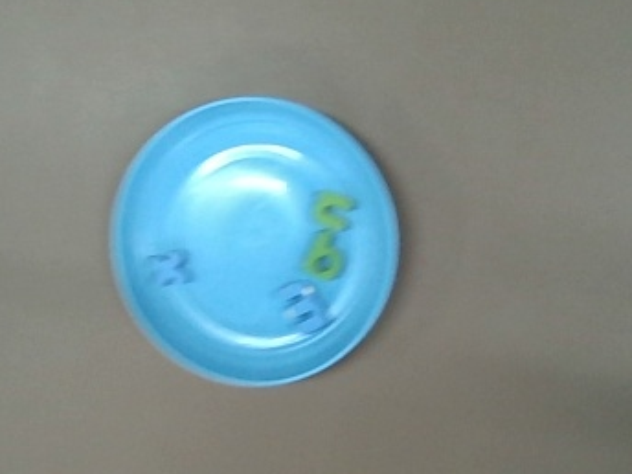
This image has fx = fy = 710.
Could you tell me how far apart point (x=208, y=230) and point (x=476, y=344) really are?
20.5 cm
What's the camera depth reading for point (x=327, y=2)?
48.9 cm
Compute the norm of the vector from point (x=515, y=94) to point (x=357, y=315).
17.9 cm
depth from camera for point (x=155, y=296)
51.6 cm
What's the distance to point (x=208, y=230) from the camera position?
51.2 cm
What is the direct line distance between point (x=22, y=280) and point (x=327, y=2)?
30.7 cm
